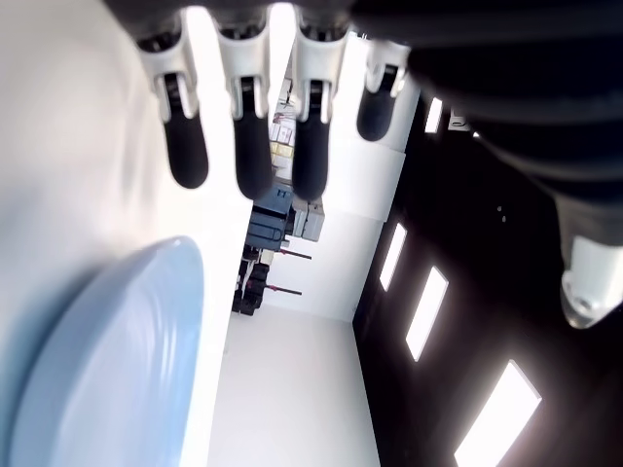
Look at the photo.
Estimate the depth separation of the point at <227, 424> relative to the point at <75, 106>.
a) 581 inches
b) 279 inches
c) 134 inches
c
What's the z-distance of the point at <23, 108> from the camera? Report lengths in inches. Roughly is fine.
2 inches.
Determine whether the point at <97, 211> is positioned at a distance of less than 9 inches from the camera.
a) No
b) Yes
b
